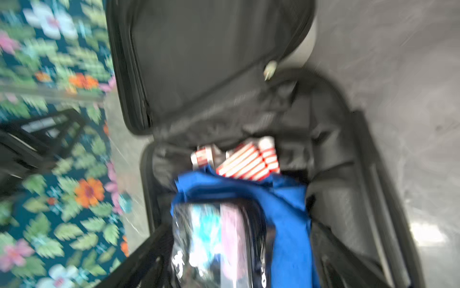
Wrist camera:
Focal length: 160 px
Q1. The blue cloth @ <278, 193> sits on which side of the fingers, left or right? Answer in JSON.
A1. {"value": "right"}

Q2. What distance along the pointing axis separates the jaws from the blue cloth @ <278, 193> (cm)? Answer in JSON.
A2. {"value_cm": 11.0}

